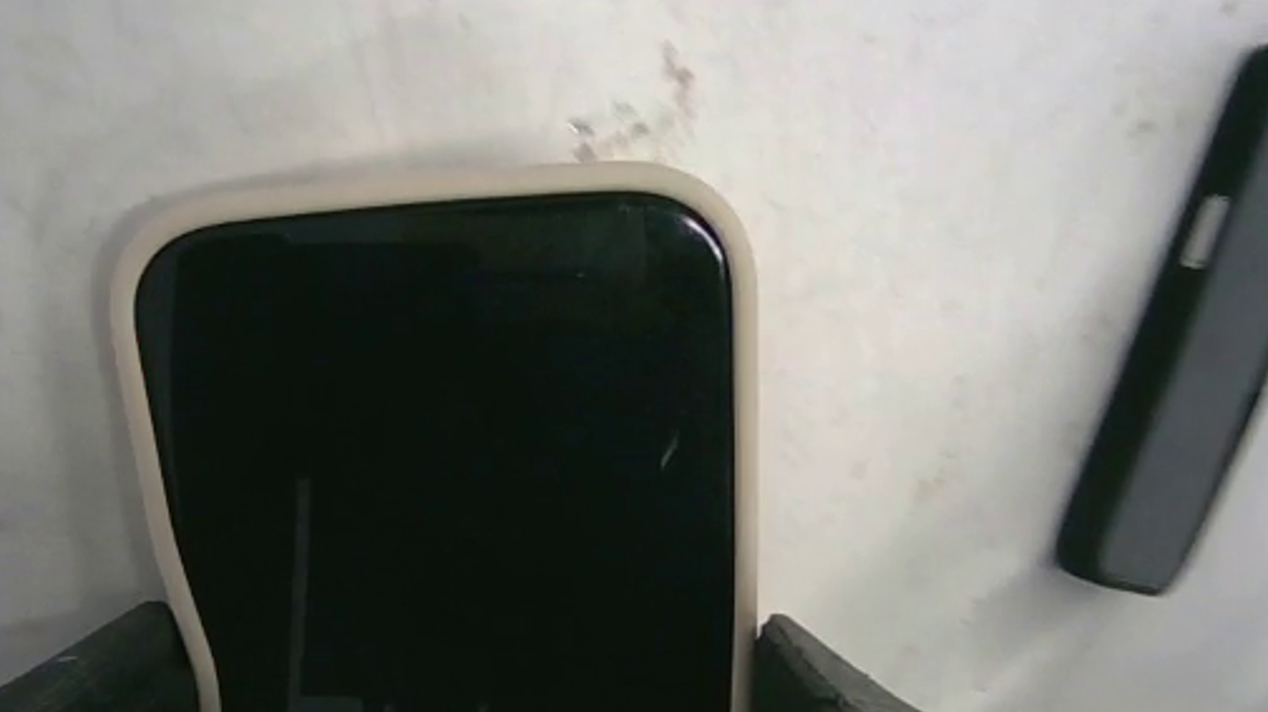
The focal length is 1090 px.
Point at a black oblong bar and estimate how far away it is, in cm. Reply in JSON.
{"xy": [1208, 320], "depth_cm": 29.1}
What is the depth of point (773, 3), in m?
0.180
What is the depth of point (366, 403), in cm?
12.6
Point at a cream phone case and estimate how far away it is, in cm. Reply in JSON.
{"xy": [132, 320], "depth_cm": 12.4}
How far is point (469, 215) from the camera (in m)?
0.119
